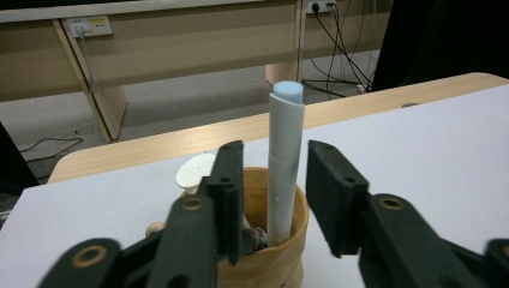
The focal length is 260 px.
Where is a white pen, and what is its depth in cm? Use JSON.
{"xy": [287, 106], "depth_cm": 8.9}
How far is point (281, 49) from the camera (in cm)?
154.8
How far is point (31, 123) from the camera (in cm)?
188.0
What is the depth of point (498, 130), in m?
0.333
